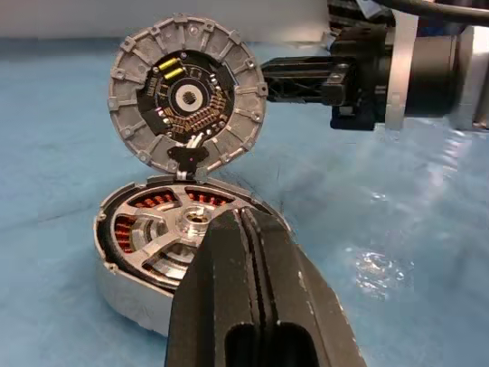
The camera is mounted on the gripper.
true width of the lid:
88 mm
